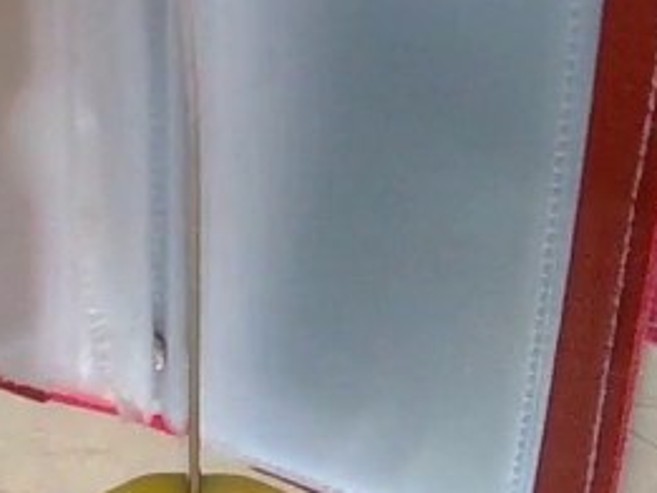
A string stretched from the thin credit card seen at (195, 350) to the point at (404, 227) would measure 1.8 in.
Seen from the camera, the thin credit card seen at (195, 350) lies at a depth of 6.5 in.
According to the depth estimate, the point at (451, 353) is 5.8 in from the camera.
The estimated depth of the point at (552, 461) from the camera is 5.8 in.
